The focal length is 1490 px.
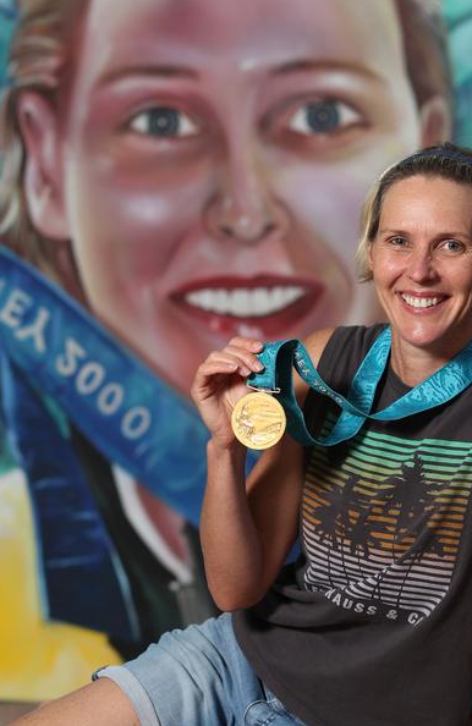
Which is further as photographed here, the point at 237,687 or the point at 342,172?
the point at 342,172

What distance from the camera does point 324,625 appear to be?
6.91 feet

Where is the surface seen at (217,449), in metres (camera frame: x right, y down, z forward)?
(-0.03, 0.12, 2.04)

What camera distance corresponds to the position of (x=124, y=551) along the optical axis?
14.5 feet

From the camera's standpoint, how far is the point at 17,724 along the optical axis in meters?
2.13

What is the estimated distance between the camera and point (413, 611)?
203 cm

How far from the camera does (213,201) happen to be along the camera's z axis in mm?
4318

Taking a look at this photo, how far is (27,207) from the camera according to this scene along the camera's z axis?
14.7 feet

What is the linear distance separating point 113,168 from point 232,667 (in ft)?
8.16

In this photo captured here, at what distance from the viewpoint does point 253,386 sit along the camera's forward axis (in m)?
2.06

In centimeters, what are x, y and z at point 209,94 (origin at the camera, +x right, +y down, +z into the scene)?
(-8, -77, 430)

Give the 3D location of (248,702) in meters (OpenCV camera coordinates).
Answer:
(0.02, 0.49, 2.16)

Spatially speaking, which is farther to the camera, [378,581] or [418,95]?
[418,95]

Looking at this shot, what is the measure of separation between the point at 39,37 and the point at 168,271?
80cm

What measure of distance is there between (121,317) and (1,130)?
67cm

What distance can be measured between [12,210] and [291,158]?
869 millimetres

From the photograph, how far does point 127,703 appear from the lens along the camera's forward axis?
212 cm

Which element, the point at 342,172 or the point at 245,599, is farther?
the point at 342,172

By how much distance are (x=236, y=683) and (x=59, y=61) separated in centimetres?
270

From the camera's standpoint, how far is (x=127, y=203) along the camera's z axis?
4400mm

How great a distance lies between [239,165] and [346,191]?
32cm
